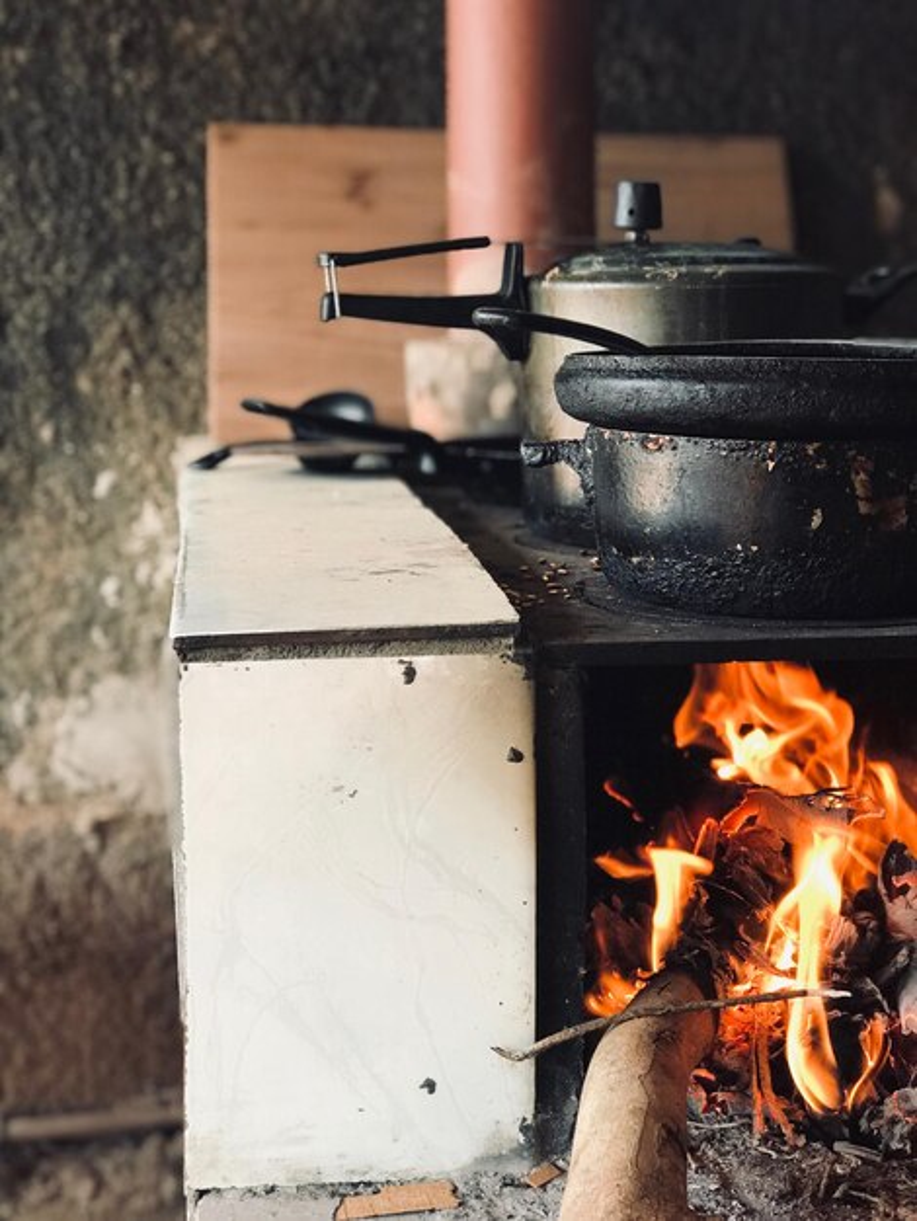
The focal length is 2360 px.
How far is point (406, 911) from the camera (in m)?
1.37
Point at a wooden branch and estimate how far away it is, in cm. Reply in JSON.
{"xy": [664, 1015], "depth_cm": 138.9}
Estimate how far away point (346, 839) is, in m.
1.37
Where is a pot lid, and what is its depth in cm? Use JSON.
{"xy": [668, 254], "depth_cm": 165.4}
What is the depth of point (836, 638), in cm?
138.2
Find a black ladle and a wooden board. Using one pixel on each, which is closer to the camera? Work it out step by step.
Black ladle: pixel (359, 437), depth ≈ 188.1 cm
Wooden board: pixel (395, 211), depth ≈ 222.1 cm
Comparison: 188.1 < 222.1
Closer: black ladle
